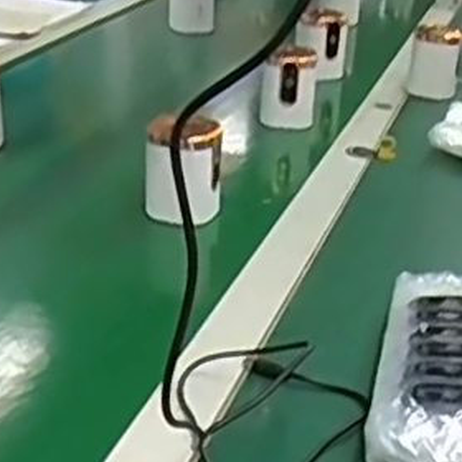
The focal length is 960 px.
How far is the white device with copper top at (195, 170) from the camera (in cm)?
75.7
